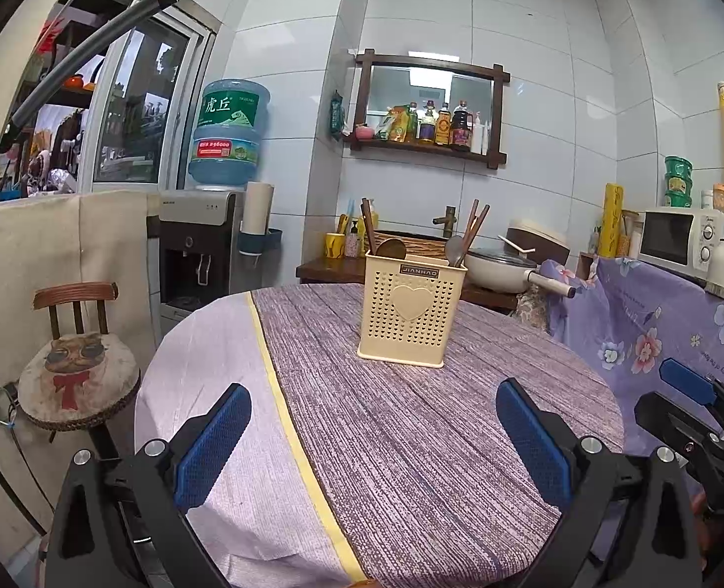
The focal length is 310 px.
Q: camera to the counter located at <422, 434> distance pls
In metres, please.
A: 0.287m
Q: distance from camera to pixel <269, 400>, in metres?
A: 0.314m
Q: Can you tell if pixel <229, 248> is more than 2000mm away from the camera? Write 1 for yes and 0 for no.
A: 0
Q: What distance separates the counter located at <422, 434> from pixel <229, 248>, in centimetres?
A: 81.9cm
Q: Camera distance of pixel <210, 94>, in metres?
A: 0.771m
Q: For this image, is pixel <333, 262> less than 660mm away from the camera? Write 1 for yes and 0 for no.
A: 0
